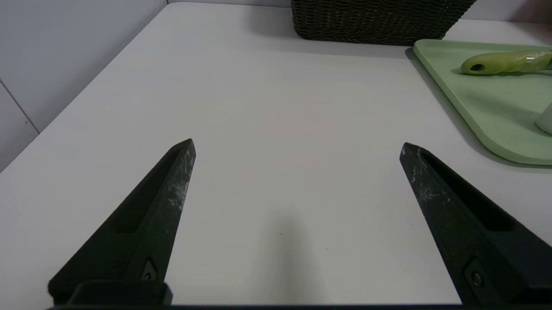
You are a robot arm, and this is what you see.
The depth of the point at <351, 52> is 0.42 m.
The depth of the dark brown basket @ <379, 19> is 0.41 m.
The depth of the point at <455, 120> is 0.30 m.
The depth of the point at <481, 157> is 0.26 m.
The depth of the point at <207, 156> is 0.25 m.
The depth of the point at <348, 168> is 0.24 m.
